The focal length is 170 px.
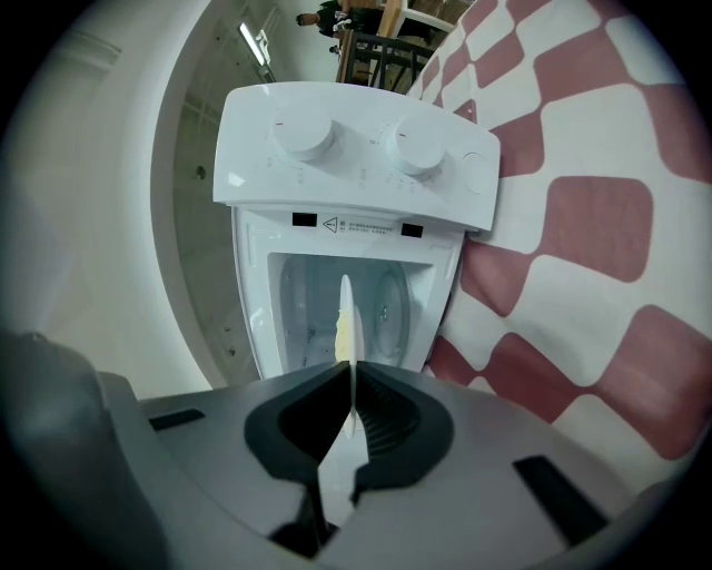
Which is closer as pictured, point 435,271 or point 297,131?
point 297,131

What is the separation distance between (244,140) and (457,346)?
299mm

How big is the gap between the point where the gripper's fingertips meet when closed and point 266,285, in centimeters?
11.4

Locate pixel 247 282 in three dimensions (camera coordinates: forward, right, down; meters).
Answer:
(0.157, -0.115, 0.001)

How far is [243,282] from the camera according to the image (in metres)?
0.156

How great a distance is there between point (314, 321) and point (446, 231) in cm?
40.7

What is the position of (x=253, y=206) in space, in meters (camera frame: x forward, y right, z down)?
(0.125, -0.090, -0.065)

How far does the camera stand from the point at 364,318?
0.480 m

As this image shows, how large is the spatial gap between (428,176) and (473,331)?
0.554 ft

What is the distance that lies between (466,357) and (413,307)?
0.305 ft

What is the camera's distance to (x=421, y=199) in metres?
0.118

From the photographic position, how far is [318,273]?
42.2cm

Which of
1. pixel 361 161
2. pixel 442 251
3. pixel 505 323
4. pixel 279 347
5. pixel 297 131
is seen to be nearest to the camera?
pixel 297 131

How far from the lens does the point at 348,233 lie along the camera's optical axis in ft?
0.503

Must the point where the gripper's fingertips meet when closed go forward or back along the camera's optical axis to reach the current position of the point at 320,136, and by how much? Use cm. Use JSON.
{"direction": "back", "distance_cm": 2.3}

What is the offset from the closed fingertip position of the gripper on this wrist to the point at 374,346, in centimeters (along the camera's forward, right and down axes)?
(27.8, 4.8, 10.3)

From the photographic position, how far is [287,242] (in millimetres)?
150

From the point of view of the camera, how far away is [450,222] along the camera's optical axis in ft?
0.437

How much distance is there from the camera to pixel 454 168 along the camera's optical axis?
0.110 meters

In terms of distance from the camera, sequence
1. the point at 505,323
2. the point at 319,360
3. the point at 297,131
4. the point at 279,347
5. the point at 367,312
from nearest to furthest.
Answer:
the point at 297,131
the point at 505,323
the point at 279,347
the point at 319,360
the point at 367,312

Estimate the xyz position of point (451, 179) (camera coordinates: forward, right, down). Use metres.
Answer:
(0.113, 0.076, -0.082)

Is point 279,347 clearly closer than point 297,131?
No

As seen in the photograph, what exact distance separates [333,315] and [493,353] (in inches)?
15.71

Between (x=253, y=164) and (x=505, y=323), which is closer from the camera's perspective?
(x=253, y=164)

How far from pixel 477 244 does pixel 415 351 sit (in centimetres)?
16.1

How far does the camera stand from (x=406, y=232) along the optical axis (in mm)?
159

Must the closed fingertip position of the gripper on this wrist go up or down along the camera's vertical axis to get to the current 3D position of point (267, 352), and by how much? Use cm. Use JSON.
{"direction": "down", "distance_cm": 3.8}
